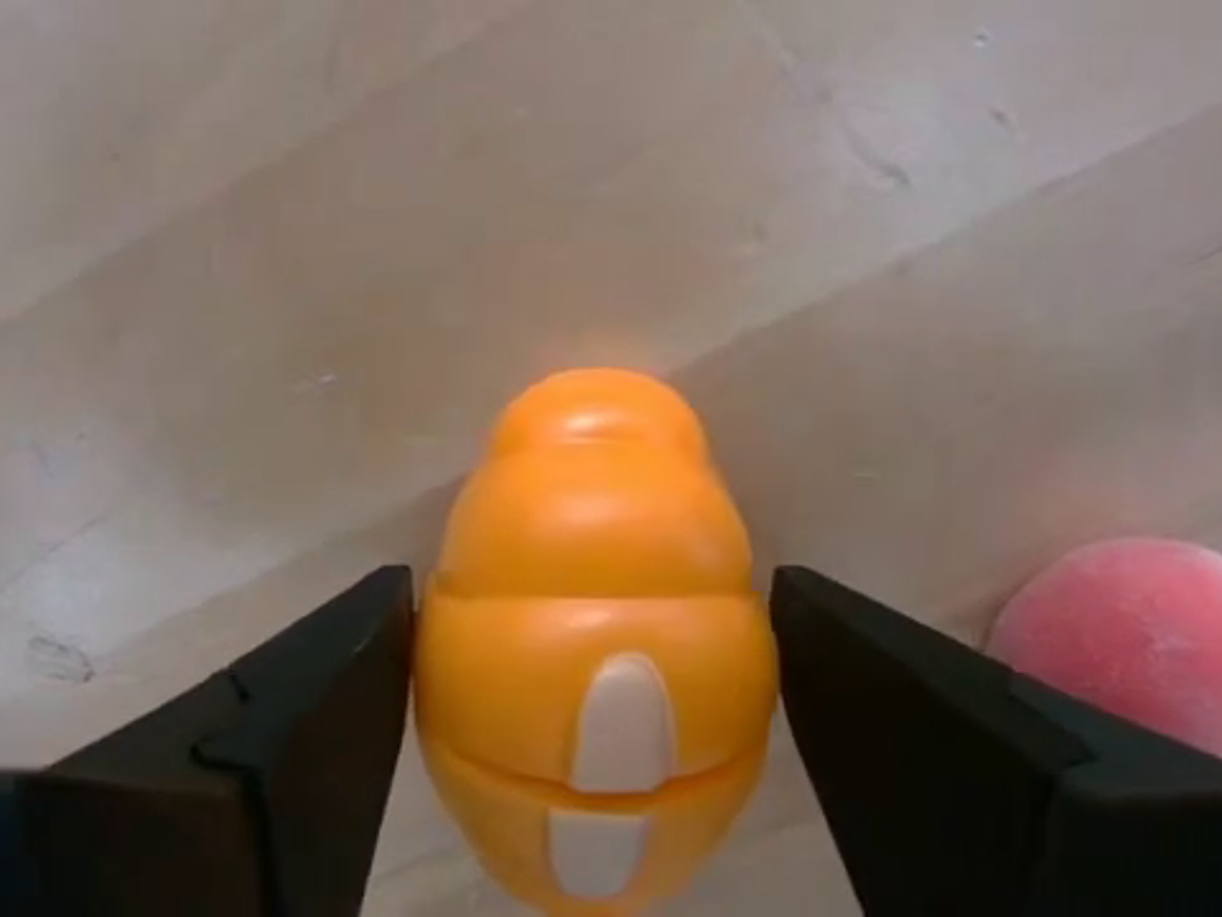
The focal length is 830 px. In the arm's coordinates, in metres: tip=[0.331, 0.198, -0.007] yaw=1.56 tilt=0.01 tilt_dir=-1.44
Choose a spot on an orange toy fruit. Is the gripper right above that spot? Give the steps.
Orange toy fruit: pixel (596, 648)
Going straight down, the gripper lands at: (608, 609)
Offset right in the picture: about -0.003 m
Offset up in the picture: about 0.010 m (measured parallel to the ground, though from here the point appears below the landing spot)
Picture right, in the arm's axes = (cos(yaw), sin(yaw)) = (cos(1.56), sin(1.56)) = (0.011, 1.000)
Picture up, in the arm's axes = (-sin(yaw), cos(yaw)) = (-1.000, 0.011)
Move = offset right * picture right + offset up * picture up = -0.003 * (0.011, 1.000) + 0.010 * (-1.000, 0.011) = (-0.010, -0.003) m
Goal = tip + move = (0.331, 0.198) + (-0.010, -0.003) = (0.321, 0.195) m
Distance to move = sqrt((-0.010)^2 + (-0.003)^2) = 0.010 m
Lined up (within 0.02 m)? 0.010 < 0.02, so yes
